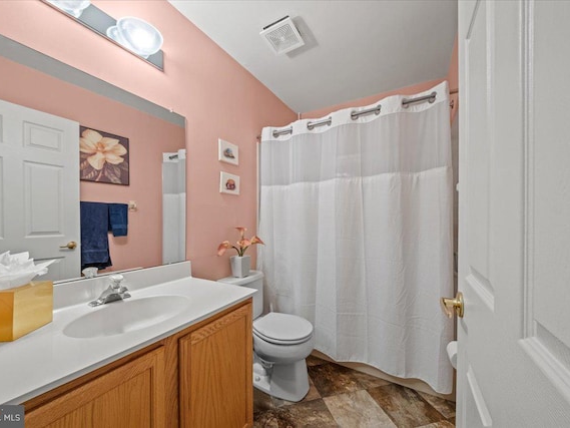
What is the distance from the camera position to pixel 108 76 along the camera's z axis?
3.71 feet

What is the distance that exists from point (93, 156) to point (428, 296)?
2.01 meters

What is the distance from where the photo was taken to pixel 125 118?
3.88ft

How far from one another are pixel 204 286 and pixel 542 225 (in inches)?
50.8

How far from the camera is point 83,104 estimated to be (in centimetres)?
102

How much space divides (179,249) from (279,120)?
1.71 m

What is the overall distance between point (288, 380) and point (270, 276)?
0.78 meters

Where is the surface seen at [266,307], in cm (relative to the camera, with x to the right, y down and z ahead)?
(-17, 85, 214)

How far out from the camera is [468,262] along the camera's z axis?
65cm

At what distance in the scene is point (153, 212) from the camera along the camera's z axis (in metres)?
1.30

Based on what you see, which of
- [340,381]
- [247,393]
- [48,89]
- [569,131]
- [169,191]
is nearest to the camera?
[569,131]

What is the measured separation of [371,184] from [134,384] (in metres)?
1.64

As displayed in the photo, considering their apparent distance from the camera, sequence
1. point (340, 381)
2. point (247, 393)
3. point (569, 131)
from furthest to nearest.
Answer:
point (340, 381)
point (247, 393)
point (569, 131)

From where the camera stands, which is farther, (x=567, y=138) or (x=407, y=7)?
(x=407, y=7)

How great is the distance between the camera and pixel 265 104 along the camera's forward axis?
2271 mm

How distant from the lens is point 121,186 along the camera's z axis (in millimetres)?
1152

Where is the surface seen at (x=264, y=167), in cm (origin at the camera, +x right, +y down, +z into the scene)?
(-19, -42, 214)

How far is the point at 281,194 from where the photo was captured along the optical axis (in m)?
2.07

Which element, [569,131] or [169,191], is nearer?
[569,131]

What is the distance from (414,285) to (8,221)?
2.07 m

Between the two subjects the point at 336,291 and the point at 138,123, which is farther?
the point at 336,291

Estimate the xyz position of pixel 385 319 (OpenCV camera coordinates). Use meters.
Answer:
(0.69, 0.73, 1.67)

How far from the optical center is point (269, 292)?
2090 mm
